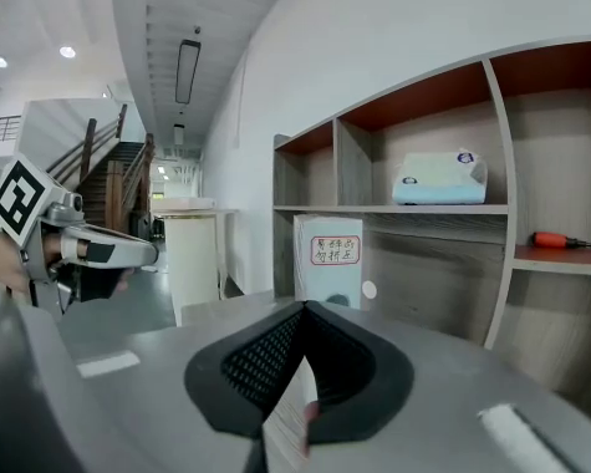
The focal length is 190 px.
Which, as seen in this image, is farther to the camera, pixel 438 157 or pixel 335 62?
pixel 335 62

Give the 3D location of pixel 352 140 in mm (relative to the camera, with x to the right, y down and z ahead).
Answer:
(135, -227, 395)

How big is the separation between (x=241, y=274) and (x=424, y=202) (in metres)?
1.454

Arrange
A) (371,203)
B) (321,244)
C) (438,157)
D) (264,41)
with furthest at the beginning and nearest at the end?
1. (264,41)
2. (371,203)
3. (438,157)
4. (321,244)

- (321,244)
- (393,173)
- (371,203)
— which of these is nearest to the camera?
(321,244)

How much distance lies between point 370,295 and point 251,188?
0.990 meters

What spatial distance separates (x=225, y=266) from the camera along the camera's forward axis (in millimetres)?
1969

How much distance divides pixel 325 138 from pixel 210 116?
3.596 meters

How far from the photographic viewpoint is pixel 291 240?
2.303ft

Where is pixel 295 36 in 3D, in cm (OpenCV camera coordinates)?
(-2.0, -103.2, 66.4)

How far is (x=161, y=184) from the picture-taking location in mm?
4206

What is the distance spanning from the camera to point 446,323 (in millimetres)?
313

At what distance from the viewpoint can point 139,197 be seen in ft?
10.437

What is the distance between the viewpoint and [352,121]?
37.2 centimetres

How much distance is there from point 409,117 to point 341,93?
0.927 ft

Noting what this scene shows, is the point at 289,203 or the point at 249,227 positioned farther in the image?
the point at 249,227

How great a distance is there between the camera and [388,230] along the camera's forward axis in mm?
418

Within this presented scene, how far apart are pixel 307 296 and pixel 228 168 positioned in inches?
73.40

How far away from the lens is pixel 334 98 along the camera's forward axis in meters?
0.521

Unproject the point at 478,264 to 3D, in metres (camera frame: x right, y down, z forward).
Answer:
(0.332, 0.063, 0.259)

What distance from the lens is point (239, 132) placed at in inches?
56.47

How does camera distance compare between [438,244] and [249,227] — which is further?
[249,227]

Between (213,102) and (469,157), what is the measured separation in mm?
3532
